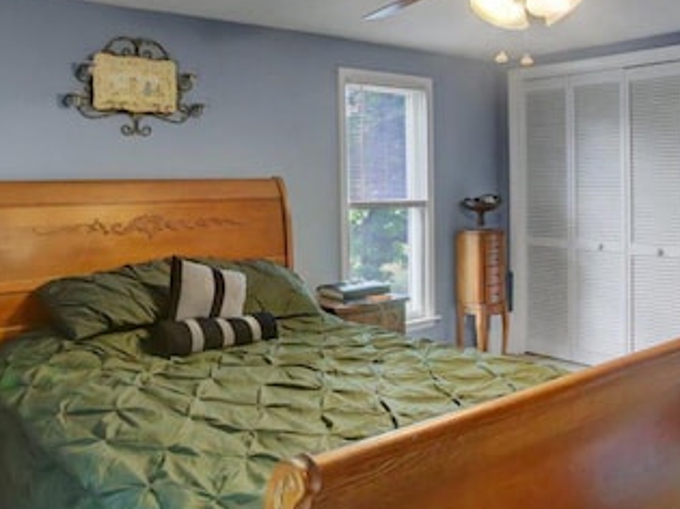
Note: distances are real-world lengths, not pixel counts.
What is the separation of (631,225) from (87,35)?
12.1 feet

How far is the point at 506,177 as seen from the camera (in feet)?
18.5

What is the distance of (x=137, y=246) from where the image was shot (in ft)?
11.5

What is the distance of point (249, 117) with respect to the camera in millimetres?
4070

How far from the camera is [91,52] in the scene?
3.40m

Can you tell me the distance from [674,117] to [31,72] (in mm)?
3893

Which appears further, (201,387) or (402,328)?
(402,328)

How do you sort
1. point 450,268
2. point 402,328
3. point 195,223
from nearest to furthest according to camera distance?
point 195,223 < point 402,328 < point 450,268

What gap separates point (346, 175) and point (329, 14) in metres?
1.13

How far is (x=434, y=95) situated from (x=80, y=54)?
8.58 ft

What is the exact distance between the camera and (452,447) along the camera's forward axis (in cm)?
151

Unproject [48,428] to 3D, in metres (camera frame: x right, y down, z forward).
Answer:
(-0.89, 0.53, 2.14)

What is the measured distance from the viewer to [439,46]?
15.7 feet

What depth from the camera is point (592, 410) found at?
6.20 feet

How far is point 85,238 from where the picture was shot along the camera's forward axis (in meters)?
3.33

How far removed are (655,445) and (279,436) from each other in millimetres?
1066

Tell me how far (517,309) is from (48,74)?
3.83 m

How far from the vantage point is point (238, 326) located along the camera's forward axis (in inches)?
120

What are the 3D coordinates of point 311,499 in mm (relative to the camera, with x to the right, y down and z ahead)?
(-51, 403, 1219)

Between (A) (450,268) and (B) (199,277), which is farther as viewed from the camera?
(A) (450,268)

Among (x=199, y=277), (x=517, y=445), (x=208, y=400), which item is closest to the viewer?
(x=517, y=445)

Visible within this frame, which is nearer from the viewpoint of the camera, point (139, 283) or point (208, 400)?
point (208, 400)

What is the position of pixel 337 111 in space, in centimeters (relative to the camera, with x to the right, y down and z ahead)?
(-2, -93, 450)
